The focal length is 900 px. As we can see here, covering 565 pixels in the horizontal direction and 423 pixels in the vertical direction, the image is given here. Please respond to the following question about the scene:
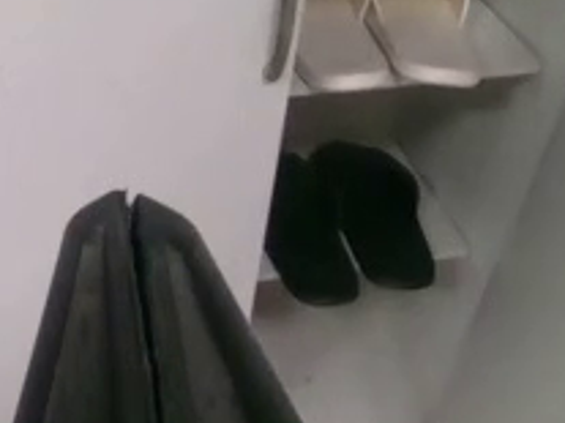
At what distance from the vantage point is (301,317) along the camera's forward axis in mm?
1182

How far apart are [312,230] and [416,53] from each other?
0.738 feet

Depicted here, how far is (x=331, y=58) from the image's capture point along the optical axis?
0.799 meters

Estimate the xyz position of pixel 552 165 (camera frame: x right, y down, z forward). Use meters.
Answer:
(0.215, -0.037, 0.837)

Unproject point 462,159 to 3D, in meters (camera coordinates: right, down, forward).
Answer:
(0.171, -0.051, 0.986)

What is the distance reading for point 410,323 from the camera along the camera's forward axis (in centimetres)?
113.0

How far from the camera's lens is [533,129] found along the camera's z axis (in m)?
0.857

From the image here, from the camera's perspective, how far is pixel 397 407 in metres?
1.116

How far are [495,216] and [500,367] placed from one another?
0.146 metres

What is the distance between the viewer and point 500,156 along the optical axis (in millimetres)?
916

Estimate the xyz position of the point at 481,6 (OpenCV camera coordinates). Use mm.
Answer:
(175, -189, 925)

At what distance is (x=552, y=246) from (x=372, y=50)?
22.6cm

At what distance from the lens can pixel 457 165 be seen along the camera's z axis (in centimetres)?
99.9

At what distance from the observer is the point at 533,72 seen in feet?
2.775

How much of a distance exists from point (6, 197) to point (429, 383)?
0.602 m

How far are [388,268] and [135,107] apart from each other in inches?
15.09

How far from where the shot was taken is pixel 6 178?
2.133 feet
